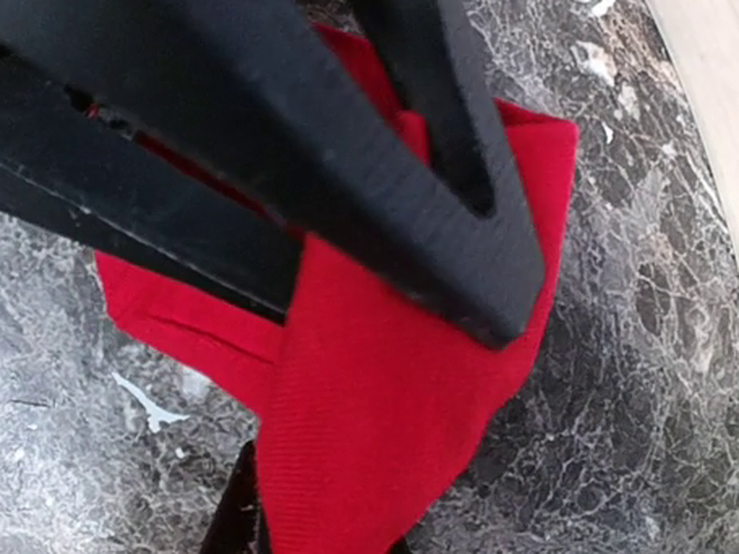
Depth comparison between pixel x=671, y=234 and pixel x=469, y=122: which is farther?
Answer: pixel x=671, y=234
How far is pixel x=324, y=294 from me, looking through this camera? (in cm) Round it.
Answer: 6 cm
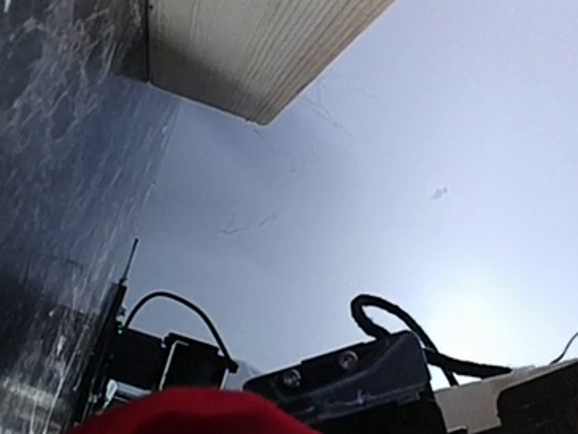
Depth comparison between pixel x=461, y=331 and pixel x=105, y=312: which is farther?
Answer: pixel x=461, y=331
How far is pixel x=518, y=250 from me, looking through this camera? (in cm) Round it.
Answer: 83 cm
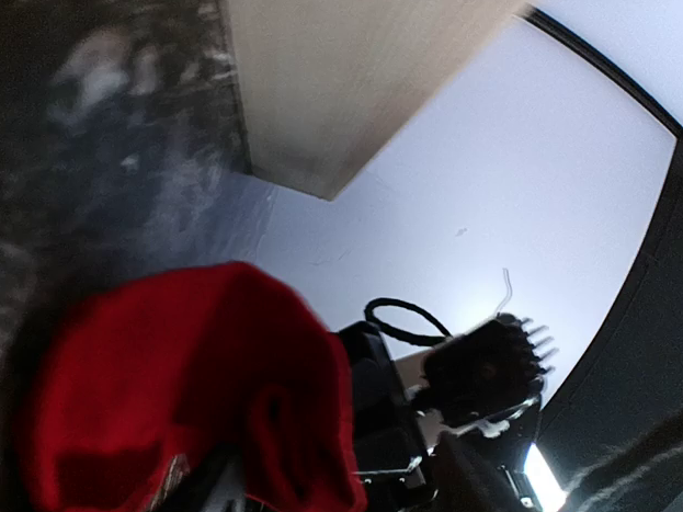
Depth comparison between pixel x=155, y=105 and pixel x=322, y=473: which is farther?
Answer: pixel x=322, y=473
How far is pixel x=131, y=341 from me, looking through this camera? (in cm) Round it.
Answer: 6 cm
